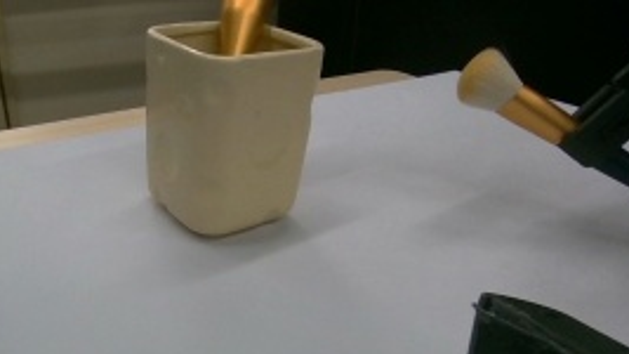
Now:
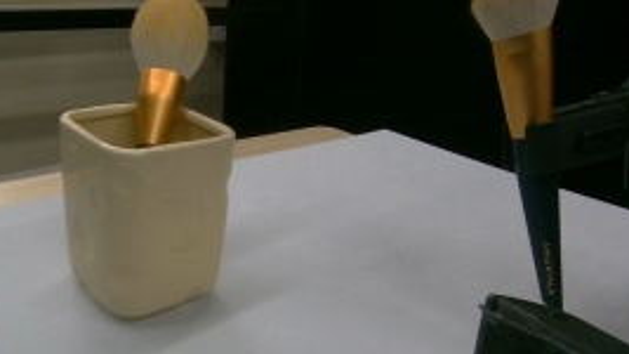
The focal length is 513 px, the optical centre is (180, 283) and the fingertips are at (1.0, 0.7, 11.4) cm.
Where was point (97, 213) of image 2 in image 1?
[185, 127]
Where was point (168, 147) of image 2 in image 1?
[261, 55]
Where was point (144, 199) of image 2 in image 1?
[235, 109]
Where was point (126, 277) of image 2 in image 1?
[210, 192]
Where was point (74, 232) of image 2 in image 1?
[155, 151]
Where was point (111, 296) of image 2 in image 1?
[193, 212]
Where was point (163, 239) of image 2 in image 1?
[249, 153]
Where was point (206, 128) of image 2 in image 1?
[291, 43]
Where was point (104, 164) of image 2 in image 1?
[196, 73]
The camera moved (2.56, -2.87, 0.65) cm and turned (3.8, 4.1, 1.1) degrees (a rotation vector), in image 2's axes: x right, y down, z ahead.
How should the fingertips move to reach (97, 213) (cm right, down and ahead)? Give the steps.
Same point in image 1: (185, 127)
Lens distortion: small
With the camera's turn undone = (185, 127) rotated by (-3.8, -4.1, -1.1) degrees = (146, 164)
Shift in x = 146 - 97 = 49 px
Pixels from centre = 146 - 180 = -34 px
Depth = (focal length × move right - pixels from centre × move ahead) / shift = (513 × 2.56 - (-34) × 0.65) / 49 = (1313.28 - (-22.1)) / 49 = 1335.38 / 49 = 27.3 cm
Right of the camera = (x - centre x) × depth / focal length = (97 - 180) × 27.3 / 513 = -4.4 cm
Down from the camera = (y - centre y) × depth / focal length = (213 - 283) × 27.3 / 513 = -3.7 cm
From the fingertips = (right, down, depth) - fingertips = (-4.4, -3.7, 27.3) - (1.0, 0.7, 11.4) = (-5.4, -4.4, 15.9) cm
Between the fingers? no
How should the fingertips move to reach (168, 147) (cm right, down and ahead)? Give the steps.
Same point in image 1: (261, 55)
Lens distortion: small
With the camera's turn undone = (261, 55) rotated by (-3.8, -4.1, -1.1) degrees = (218, 95)
Shift in y = 95 - 147 = -52 px
Pixels from centre = 95 - 283 = -188 px
Depth = (focal length × move down - pixels from centre × move ahead) / shift = (513 × (-2.87) - (-188) × 0.65) / (-52) = (-1472.31 - (-122.2)) / (-52) = -1350.11 / (-52) = 26.0 cm
Right of the camera = (x - centre x) × depth / focal length = (168 - 180) × 26.0 / 513 = -0.6 cm
Down from the camera = (y - centre y) × depth / focal length = (147 - 283) × 26.0 / 513 = -6.9 cm
From the fingertips = (right, down, depth) - fingertips = (-0.6, -6.9, 26.0) - (1.0, 0.7, 11.4) = (-1.6, -7.6, 14.6) cm
Between the fingers? no
